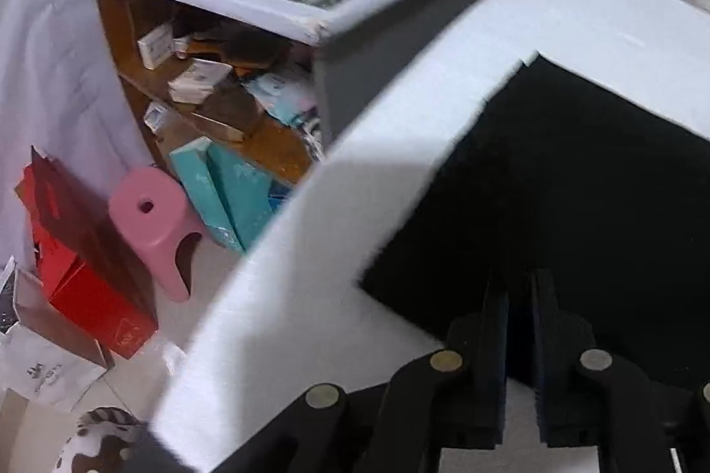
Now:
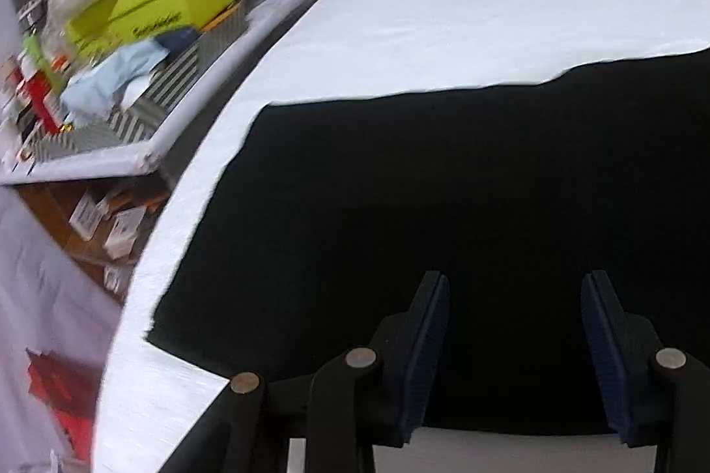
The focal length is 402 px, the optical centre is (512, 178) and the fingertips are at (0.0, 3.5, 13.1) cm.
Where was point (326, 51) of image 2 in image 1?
[568, 24]
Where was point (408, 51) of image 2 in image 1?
[645, 68]
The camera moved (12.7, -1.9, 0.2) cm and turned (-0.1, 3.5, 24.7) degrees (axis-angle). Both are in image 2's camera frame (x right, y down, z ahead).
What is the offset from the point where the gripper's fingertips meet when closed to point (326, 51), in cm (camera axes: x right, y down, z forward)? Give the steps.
In image 1: (568, 24)
Lens distortion: too large to triangulate
Estimated depth ≈ 29.4 cm
Right of the camera ≈ -15.3 cm
Down from the camera ≈ -10.5 cm
From the fingertips = (right, down, depth) - fingertips = (-15.3, -10.5, 29.4) - (0.0, 3.5, 13.1) = (-15.3, -14.0, 16.3) cm
Between the fingers? no
